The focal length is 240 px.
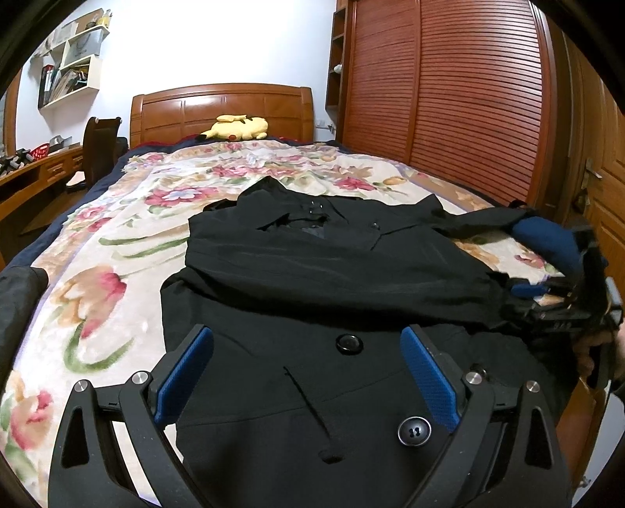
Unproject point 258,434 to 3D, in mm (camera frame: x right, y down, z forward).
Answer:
(-29, 107, 120)

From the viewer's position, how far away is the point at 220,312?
22.1 cm

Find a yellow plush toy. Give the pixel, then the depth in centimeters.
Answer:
(238, 127), 129.8 centimeters

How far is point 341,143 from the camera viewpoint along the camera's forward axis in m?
1.531

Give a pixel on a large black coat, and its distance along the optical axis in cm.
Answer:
[312,266], 27.7 cm

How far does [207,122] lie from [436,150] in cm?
141.5

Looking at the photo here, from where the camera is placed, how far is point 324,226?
0.403 m

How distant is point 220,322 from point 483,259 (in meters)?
0.450

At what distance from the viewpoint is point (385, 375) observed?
0.169m

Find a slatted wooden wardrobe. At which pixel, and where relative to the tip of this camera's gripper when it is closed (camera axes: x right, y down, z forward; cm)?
[449,97], offset (59.6, -72.1, 56.0)

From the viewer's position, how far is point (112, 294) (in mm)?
225

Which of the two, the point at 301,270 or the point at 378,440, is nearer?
the point at 378,440

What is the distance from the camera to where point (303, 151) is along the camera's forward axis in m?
1.244

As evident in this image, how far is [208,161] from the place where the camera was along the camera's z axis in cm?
94.0

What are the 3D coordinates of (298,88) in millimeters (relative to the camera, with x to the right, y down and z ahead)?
(-56, -1346, 1510)

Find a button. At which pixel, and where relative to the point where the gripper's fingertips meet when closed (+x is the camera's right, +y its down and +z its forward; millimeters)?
(349,344), offset (37, 34, 64)

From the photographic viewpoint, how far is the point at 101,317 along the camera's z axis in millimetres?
193

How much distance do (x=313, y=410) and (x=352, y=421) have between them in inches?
1.10

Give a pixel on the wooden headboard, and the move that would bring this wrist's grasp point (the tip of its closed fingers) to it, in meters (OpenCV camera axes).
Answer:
(222,105), offset (-0.576, -1.129, 1.210)

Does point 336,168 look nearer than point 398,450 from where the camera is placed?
No

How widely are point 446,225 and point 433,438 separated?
42.5 centimetres

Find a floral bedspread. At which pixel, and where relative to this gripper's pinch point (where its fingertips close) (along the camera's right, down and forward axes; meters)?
[116, 242], offset (-0.327, -0.070, 0.193)

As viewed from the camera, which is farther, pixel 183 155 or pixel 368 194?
pixel 183 155
